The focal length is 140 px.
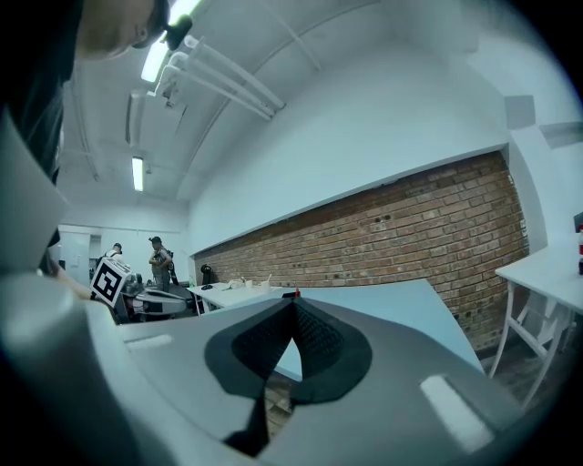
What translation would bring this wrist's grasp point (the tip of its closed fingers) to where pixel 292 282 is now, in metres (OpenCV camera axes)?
(-0.003, 0.406, 1.111)

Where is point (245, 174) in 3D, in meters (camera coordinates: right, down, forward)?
(-0.608, -0.733, 1.604)

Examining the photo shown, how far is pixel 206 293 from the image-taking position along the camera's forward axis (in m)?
1.258

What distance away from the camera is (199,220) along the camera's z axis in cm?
272.2

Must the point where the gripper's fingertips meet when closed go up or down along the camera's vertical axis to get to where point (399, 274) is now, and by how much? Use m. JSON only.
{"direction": "down", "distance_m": 0.208}

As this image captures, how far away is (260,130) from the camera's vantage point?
1.477m

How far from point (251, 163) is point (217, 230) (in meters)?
1.193

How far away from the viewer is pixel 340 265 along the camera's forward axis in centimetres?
96.4

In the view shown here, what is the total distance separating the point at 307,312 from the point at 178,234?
457.7 centimetres

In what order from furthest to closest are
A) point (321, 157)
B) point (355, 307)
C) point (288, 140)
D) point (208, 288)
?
1. point (208, 288)
2. point (288, 140)
3. point (321, 157)
4. point (355, 307)

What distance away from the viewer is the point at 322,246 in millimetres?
1065

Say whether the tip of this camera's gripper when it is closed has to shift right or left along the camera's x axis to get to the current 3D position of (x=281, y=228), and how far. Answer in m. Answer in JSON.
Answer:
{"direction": "left", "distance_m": 0.110}

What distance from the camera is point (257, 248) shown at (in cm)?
155.4

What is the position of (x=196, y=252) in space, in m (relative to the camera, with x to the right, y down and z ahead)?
(-2.287, 0.471, 2.821)

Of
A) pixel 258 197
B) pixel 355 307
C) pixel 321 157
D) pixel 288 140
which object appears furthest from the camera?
pixel 258 197

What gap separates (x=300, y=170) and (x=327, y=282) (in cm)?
92.3

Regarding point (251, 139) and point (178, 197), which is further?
point (178, 197)

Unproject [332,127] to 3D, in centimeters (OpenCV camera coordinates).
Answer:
(30.1, -81.0, 89.4)

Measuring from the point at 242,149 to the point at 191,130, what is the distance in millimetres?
1062

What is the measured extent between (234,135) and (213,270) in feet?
8.083

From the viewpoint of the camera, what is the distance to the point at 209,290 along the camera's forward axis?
4.610 ft

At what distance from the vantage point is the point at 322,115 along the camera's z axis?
95.0 cm

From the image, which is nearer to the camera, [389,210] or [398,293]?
[398,293]

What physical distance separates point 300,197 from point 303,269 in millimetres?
601

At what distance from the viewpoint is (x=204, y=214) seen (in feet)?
8.210

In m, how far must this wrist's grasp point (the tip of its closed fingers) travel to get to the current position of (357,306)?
0.612

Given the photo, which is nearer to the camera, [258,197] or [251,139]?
[258,197]
